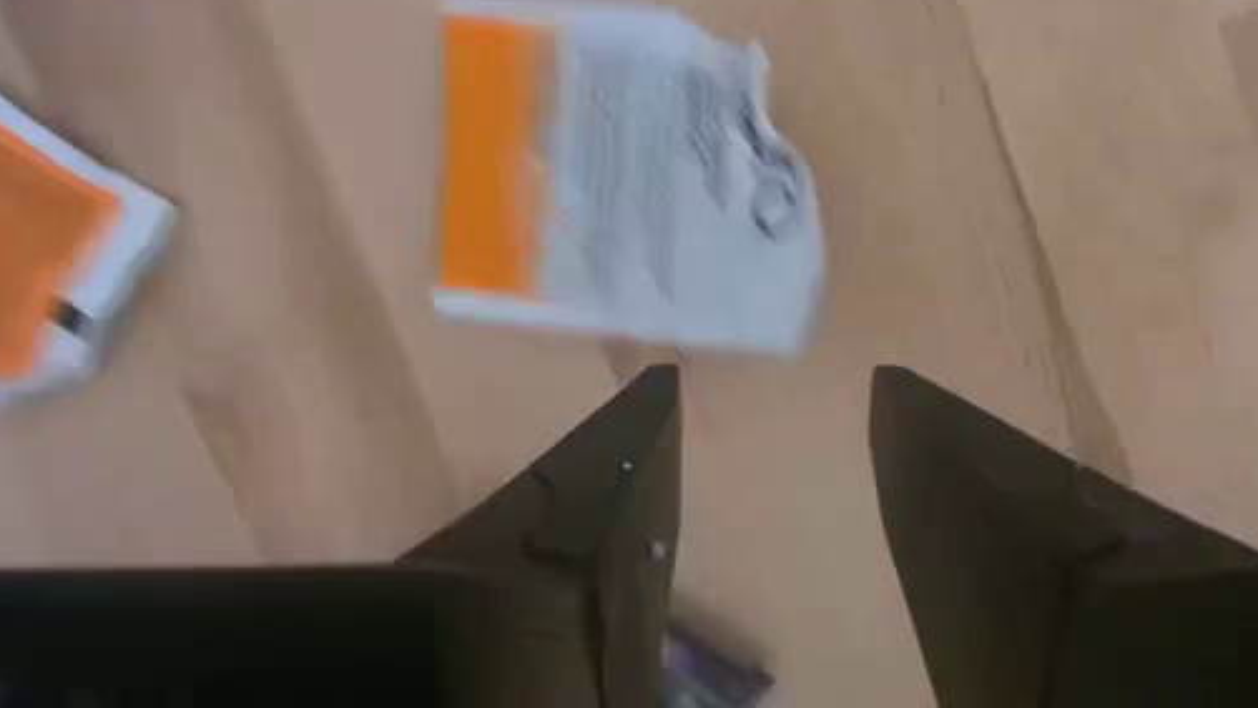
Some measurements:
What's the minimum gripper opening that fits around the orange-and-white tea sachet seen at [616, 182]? 7.5 cm
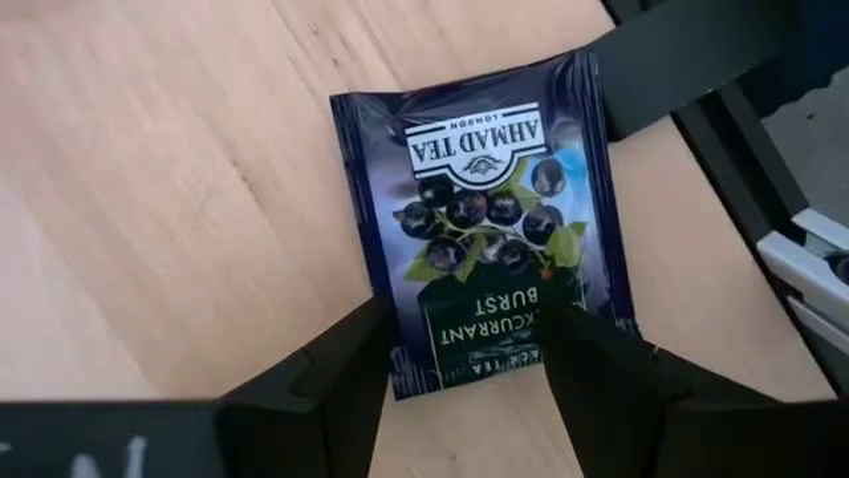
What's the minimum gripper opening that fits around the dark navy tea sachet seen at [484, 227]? 6.3 cm
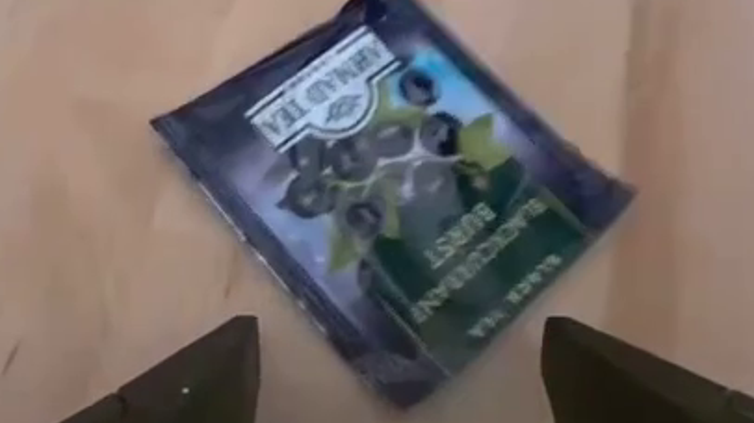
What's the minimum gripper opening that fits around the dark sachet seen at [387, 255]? 7.4 cm
